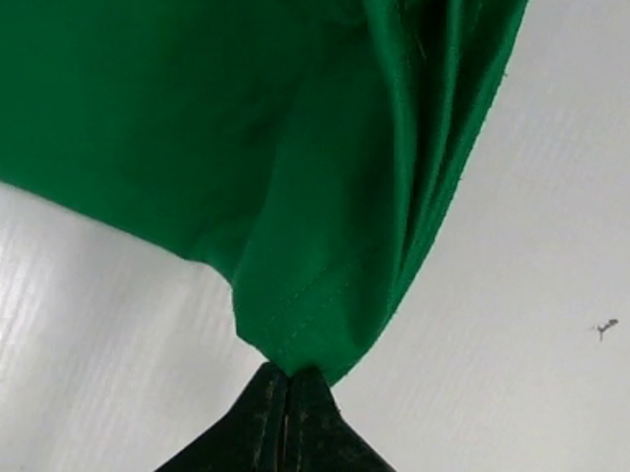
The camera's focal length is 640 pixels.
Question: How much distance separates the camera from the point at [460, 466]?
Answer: about 0.30 metres

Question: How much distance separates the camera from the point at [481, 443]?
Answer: about 0.30 metres

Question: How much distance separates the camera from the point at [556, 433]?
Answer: about 0.32 metres

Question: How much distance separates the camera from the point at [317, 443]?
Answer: about 0.09 metres

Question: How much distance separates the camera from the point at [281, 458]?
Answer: about 0.09 metres

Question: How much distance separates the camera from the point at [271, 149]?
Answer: about 0.23 metres

